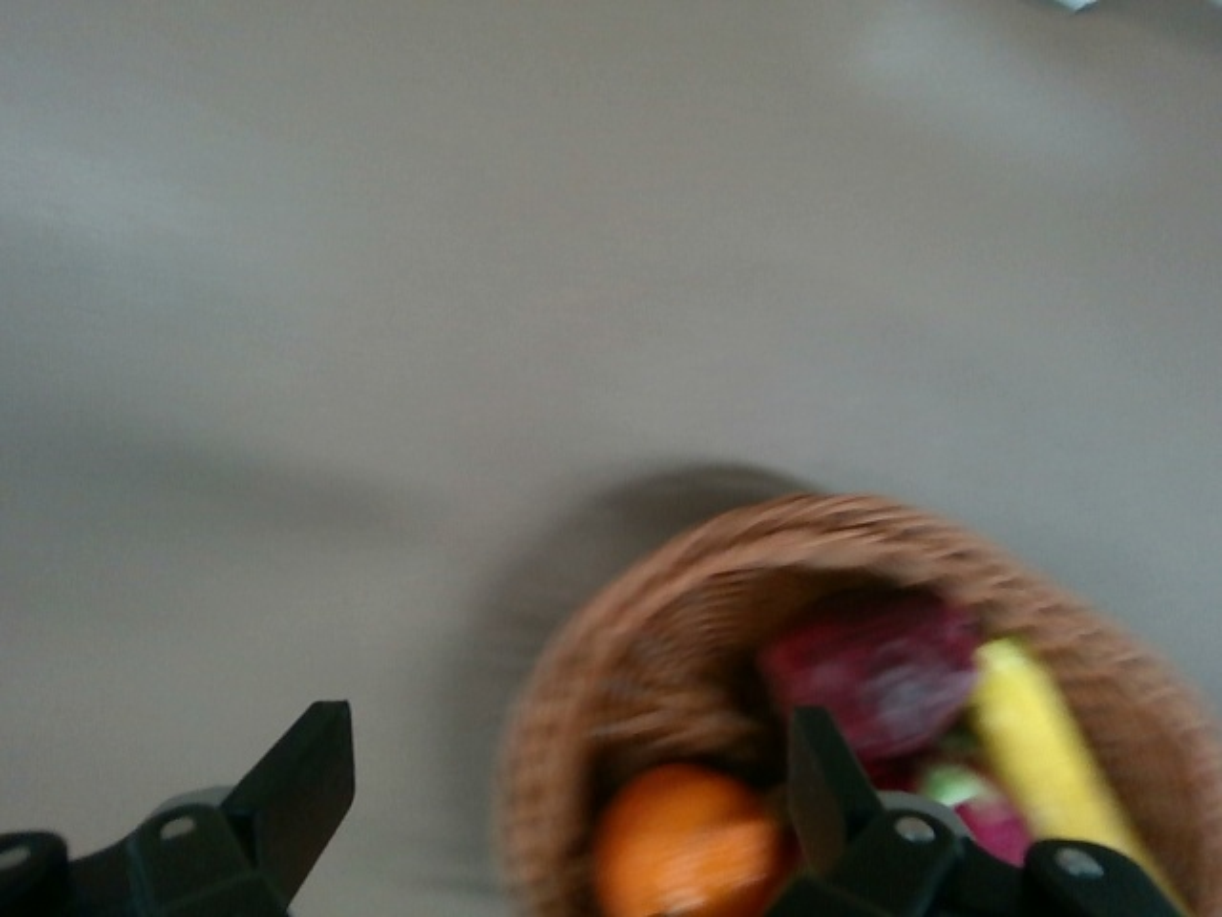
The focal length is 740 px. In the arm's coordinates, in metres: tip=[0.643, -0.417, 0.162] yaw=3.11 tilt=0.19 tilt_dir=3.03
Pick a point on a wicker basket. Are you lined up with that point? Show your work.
Wicker basket: pixel (642, 682)
Spot straight below the gripper: (523, 571)
Error right in the image ≈ 0.047 m
Error up in the image ≈ -0.046 m
Image right, in the arm's axes = (cos(yaw), sin(yaw)) = (cos(3.11), sin(3.11)) = (-1.000, 0.032)
Image up, in the arm's axes = (-sin(yaw), cos(yaw)) = (-0.032, -1.000)
Move = error right × image right + error up × image up = 0.047 × (-1.000, 0.032) + (-0.046) × (-0.032, -1.000) = (-0.046, 0.048) m
Target = tip + move = (0.643, -0.417) + (-0.046, 0.048) = (0.597, -0.369) m
Distance to move = √((-0.046)² + 0.048²) = 0.066 m
Lined up (within 0.02 m)? 0.066 ≥ 0.02, so no
